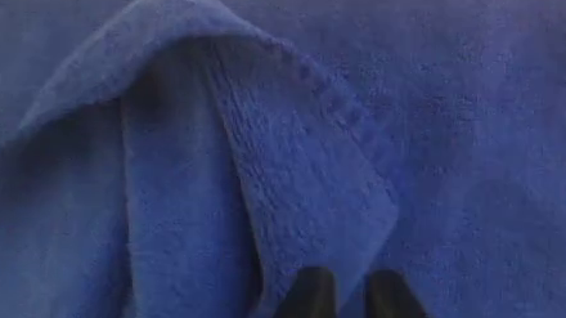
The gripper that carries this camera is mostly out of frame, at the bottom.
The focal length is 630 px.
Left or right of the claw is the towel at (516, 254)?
right
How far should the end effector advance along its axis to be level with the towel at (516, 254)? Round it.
approximately 0.02 metres
